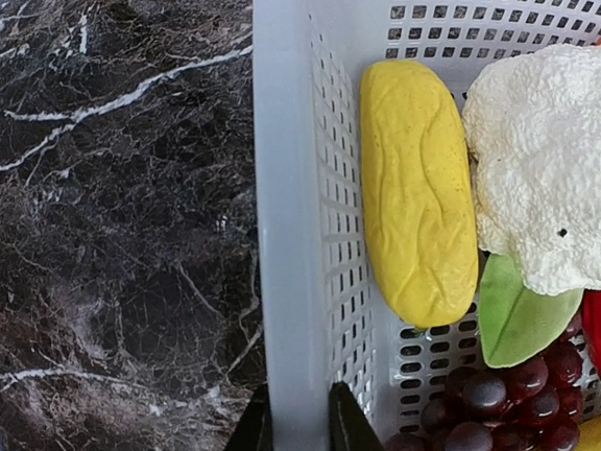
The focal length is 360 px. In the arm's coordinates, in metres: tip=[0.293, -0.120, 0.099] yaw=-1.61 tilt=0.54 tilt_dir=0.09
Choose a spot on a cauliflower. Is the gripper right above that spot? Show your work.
Cauliflower: pixel (550, 115)
Going straight down, the gripper lands at: (303, 397)
Error right in the image ≈ 0.091 m
Error up in the image ≈ 0.087 m
Image right, in the arm's axes = (cos(yaw), sin(yaw)) = (cos(-1.61), sin(-1.61)) = (-0.039, -0.999)
Image up, in the arm's axes = (-sin(yaw), cos(yaw)) = (0.999, -0.039)
Move = error right * image right + error up * image up = 0.091 * (-0.039, -0.999) + 0.087 * (0.999, -0.039) = (0.083, -0.094) m
New position = tip + move = (0.293, -0.120) + (0.083, -0.094) = (0.376, -0.214) m
Length of the move = sqrt(0.083^2 + (-0.094)^2) = 0.125 m
Lined up (within 0.02 m)? 0.125 >= 0.02, so no
